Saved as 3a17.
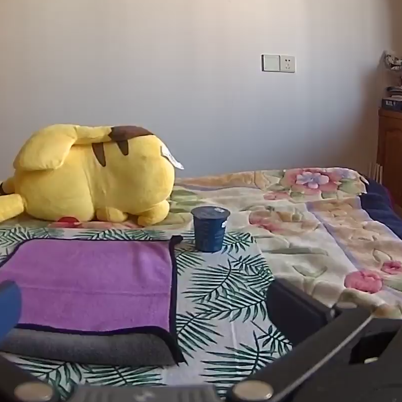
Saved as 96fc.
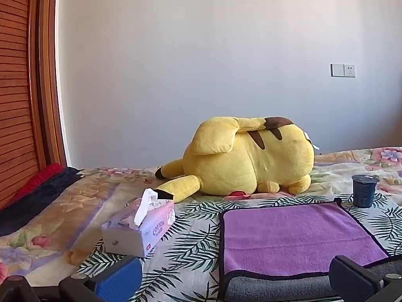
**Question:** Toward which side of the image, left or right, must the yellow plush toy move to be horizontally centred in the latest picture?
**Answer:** left

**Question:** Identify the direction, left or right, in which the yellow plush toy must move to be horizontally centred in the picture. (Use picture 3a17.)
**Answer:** right

